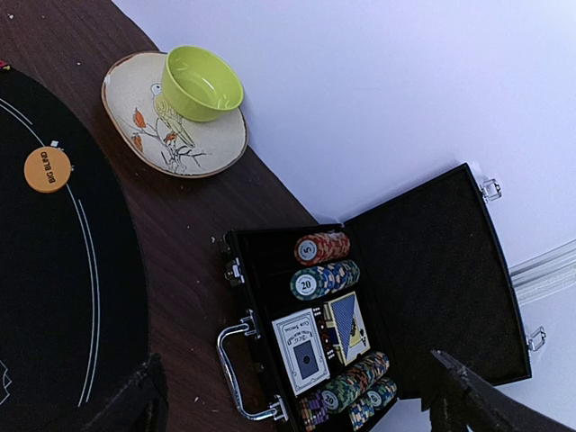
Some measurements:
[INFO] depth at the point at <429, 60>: 29.7 cm
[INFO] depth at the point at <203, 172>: 33.1 cm
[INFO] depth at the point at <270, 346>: 28.7 cm
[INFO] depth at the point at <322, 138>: 40.8 cm
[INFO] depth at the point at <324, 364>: 33.3 cm
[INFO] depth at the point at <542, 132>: 28.4 cm
